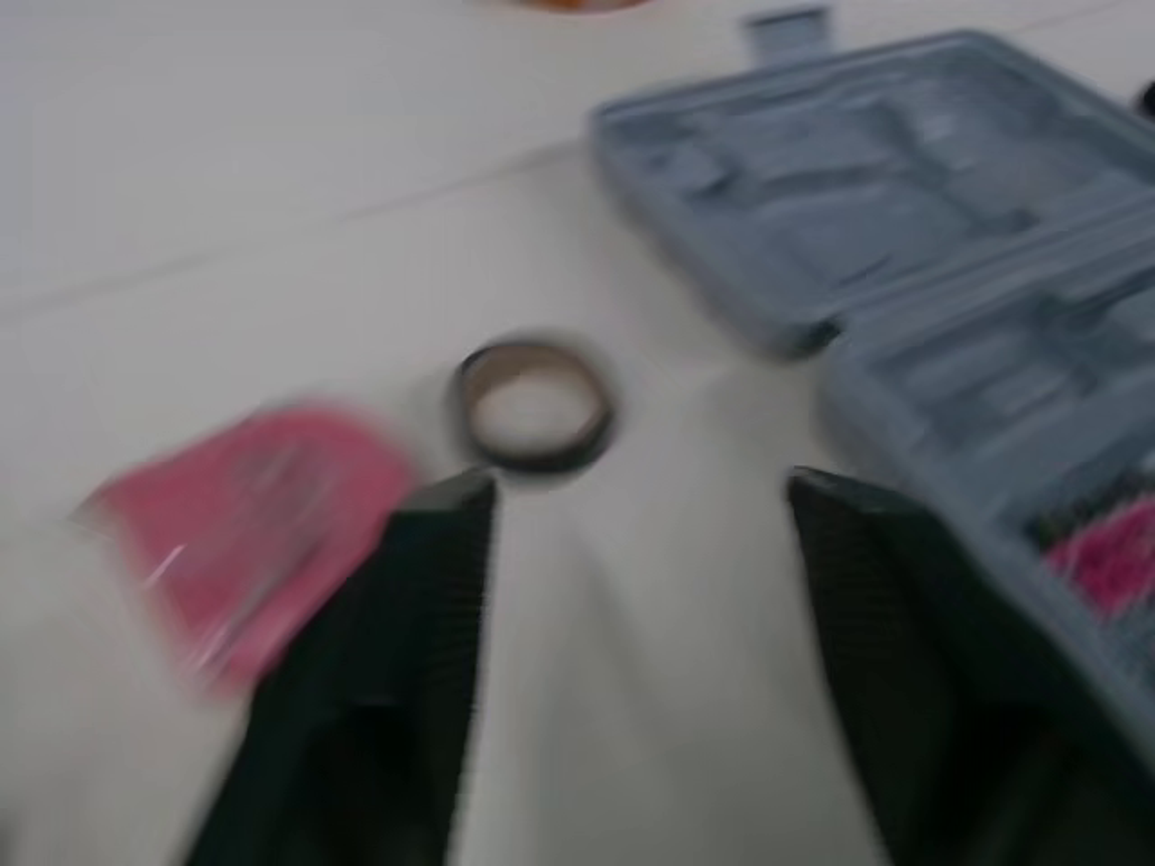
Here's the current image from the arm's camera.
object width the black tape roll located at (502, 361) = 1.7 inches.
